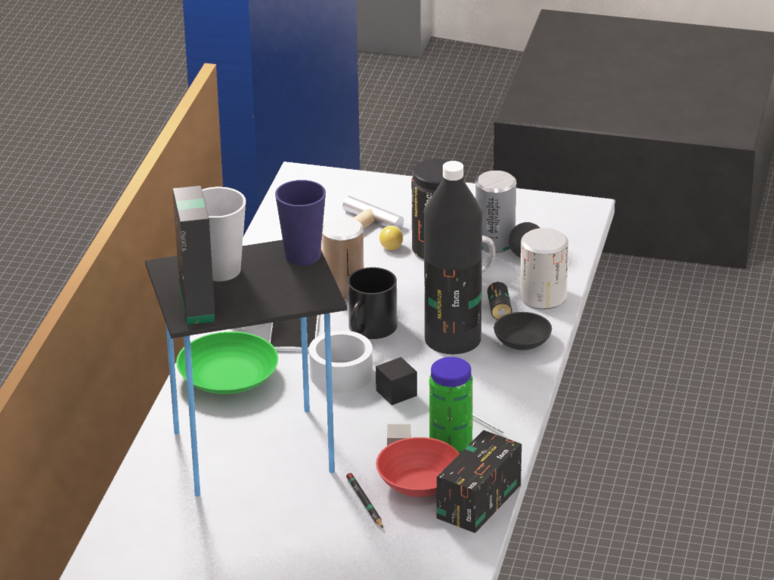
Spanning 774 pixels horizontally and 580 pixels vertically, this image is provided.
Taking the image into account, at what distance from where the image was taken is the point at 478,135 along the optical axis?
6297 mm

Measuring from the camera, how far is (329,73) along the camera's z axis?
5251 millimetres

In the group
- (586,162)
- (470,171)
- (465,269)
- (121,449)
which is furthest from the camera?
(470,171)

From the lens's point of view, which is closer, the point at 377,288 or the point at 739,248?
the point at 377,288

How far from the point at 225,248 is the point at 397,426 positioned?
395 mm

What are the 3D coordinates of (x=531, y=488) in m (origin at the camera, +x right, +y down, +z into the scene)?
(0.290, 0.397, 5.124)

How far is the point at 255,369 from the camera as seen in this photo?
390.5 cm

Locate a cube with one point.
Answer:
(396, 381)

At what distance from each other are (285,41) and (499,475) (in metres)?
1.52

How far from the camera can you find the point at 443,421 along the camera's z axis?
3694mm

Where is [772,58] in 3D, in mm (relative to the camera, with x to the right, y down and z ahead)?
(897, -538, 5948)

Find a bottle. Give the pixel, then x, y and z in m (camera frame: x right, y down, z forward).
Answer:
[453, 265], at (0.099, -0.037, 3.850)

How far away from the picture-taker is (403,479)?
3.67 m

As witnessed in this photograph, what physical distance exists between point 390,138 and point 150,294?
2.20 meters

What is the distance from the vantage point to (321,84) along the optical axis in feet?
17.04

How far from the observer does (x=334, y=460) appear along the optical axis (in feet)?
12.10

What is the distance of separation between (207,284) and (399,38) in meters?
3.23

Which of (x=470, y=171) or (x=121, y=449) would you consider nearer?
(x=121, y=449)

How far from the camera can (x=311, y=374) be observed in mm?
3883
